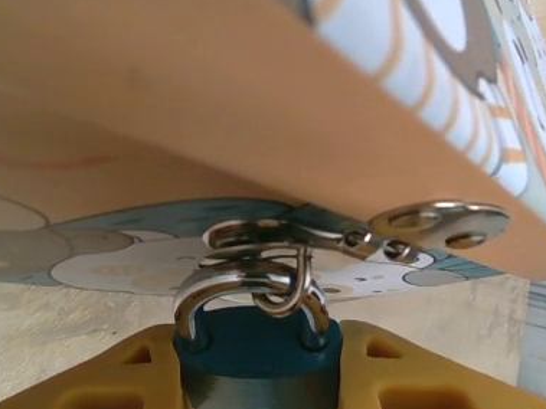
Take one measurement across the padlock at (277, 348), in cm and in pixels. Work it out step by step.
Actual size ≈ 2.4 cm
Edges: (175, 348), (340, 348)
Size in pixels = 340 - 175 = 165 px
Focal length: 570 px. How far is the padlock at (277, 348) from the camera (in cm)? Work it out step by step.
Distance = focal length · actual size / size in pixels = 570 · 2.4 / 165 = 8.3 cm
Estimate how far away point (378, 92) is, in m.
0.04
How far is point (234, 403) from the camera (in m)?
0.08
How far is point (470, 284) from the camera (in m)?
0.41
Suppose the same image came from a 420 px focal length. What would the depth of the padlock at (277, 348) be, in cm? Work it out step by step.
Distance = focal length · actual size / size in pixels = 420 · 2.4 / 165 = 6.1 cm
